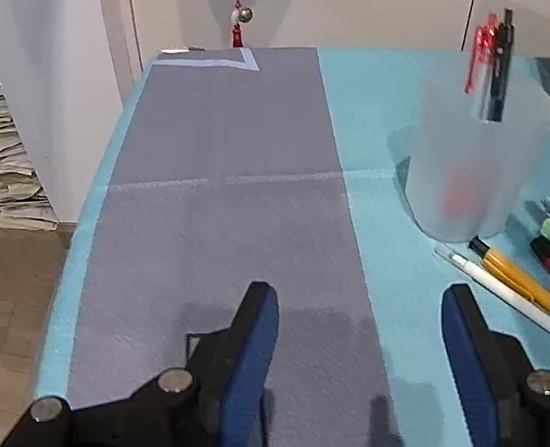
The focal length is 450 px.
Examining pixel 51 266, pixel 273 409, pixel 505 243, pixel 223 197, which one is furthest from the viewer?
pixel 51 266

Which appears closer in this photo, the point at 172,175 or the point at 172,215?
the point at 172,215

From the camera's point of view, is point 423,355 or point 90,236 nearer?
point 423,355

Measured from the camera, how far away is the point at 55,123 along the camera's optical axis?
0.70 meters

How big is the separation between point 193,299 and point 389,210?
137 millimetres

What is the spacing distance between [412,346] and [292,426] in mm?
76

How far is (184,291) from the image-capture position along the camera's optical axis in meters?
0.25

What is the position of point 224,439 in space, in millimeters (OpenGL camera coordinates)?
(-11, -39, -76)

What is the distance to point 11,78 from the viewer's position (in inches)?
25.03

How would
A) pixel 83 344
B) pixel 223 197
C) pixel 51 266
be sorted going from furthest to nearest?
pixel 51 266, pixel 223 197, pixel 83 344

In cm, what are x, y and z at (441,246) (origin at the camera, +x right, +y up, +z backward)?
(10.1, -1.5, -26.4)

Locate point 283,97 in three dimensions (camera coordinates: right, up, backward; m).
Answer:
(0.006, 0.108, -0.379)

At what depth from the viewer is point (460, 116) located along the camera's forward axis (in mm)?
210

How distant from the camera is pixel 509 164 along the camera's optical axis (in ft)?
0.74

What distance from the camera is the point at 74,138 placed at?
2.385 feet

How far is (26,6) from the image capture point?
542mm

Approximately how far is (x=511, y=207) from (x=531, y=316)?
7.3cm

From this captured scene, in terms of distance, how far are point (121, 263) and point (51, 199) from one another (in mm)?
689

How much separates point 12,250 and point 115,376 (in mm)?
915

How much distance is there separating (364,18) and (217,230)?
0.48 m

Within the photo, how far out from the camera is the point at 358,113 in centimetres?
36.1

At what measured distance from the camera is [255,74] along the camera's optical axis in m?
0.41

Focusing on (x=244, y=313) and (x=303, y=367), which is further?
(x=303, y=367)
